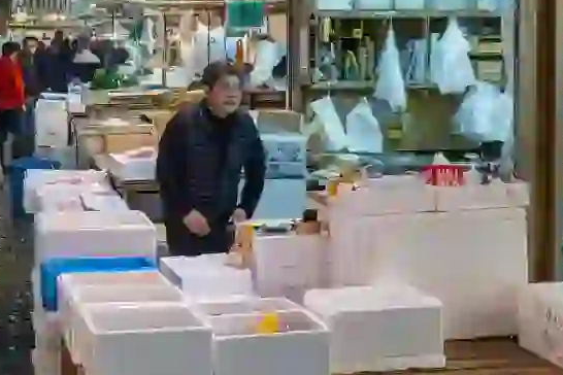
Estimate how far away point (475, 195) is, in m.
5.410
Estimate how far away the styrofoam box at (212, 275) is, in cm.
562.1
